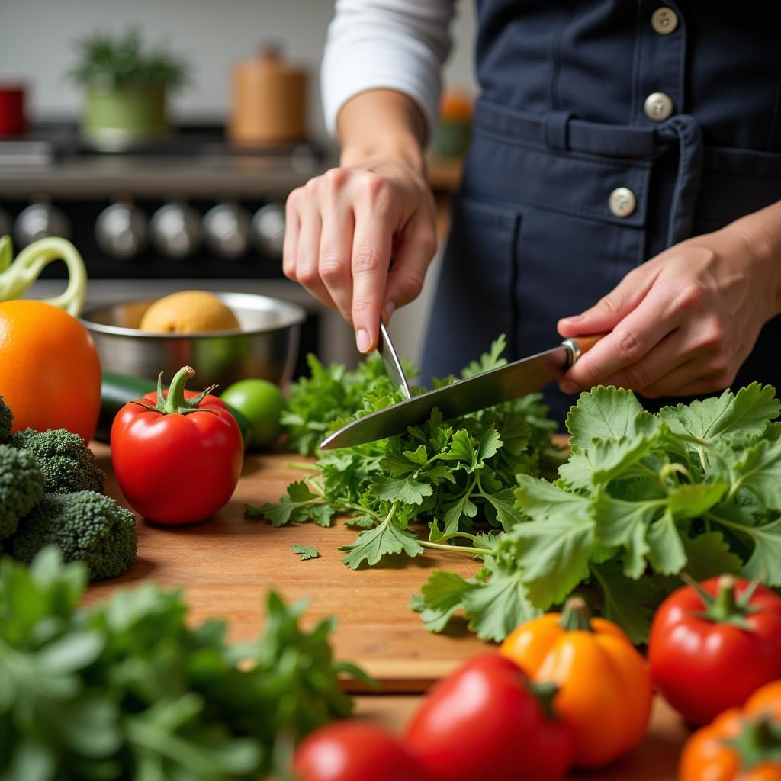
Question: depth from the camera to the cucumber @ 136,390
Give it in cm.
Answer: 108.9

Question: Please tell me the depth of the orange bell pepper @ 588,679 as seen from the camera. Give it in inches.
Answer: 28.3

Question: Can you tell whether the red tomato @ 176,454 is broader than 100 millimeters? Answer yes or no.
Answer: no

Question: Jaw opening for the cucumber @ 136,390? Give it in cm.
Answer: 4.9

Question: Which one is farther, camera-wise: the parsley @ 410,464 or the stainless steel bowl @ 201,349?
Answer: stainless steel bowl

